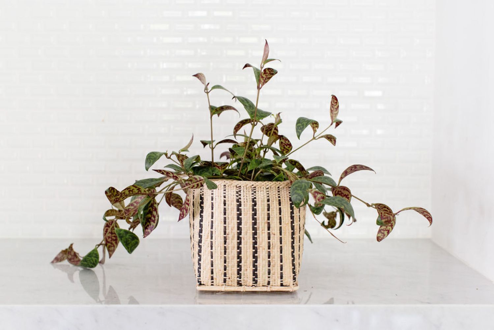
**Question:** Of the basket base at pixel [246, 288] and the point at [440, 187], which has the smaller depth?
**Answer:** the basket base at pixel [246, 288]

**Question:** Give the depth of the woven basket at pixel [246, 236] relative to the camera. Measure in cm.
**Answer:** 104.3 centimetres

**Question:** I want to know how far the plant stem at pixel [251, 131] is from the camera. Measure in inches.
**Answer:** 42.0 inches

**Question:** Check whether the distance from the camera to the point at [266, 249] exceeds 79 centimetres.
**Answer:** yes

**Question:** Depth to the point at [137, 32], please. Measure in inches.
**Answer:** 56.6 inches

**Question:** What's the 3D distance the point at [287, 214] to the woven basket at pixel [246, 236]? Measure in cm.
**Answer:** 7.1 centimetres

